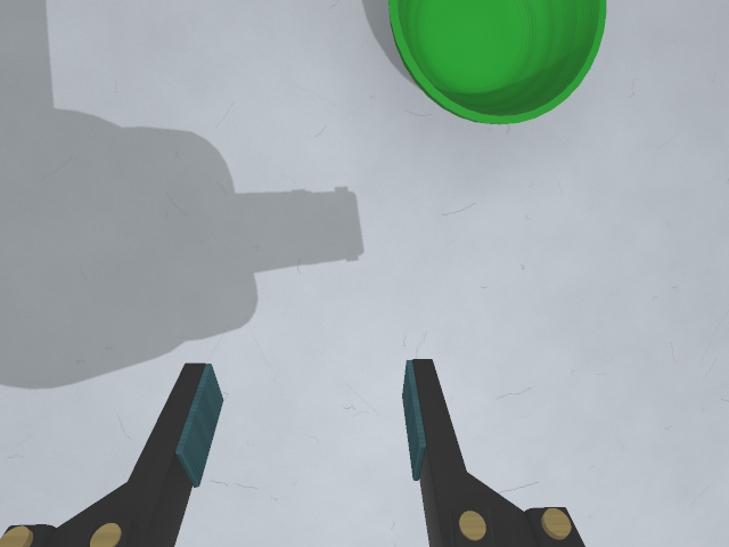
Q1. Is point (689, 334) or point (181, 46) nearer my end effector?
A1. Point (181, 46).

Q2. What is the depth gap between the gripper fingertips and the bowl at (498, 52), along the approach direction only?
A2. 12.2 centimeters.

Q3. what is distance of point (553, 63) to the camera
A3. 16.4 centimeters.

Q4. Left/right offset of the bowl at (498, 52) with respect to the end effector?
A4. Right: 7.6 centimeters.

